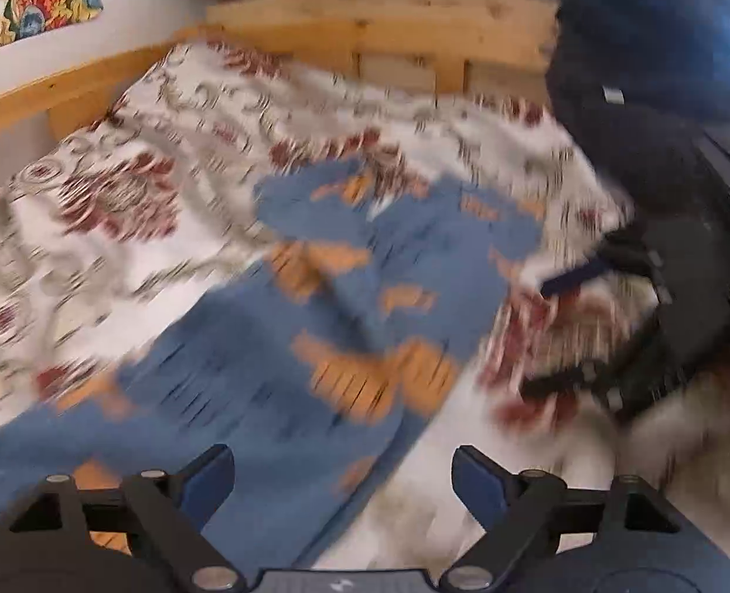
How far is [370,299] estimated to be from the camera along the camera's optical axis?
30.0 centimetres

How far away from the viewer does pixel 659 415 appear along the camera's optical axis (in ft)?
0.804

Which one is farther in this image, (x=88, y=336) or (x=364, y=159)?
(x=364, y=159)

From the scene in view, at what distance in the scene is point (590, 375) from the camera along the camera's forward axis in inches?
8.18

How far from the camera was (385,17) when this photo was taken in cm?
62.2

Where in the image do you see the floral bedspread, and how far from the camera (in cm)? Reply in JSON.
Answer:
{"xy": [63, 245], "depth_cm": 36.1}

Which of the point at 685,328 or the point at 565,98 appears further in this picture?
the point at 565,98

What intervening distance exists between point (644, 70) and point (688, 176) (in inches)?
5.68

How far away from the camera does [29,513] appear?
0.197 feet

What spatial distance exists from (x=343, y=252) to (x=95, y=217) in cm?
28.3

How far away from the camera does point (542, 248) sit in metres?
0.405

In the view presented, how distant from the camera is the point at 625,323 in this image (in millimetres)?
312

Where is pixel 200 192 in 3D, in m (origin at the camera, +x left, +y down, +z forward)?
(0.181, -0.120, 0.452)

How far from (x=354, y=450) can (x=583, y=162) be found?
384 millimetres

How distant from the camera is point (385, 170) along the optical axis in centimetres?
49.4

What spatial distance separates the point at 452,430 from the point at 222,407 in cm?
13.6

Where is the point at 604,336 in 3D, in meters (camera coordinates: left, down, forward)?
(-0.184, 0.026, 0.297)
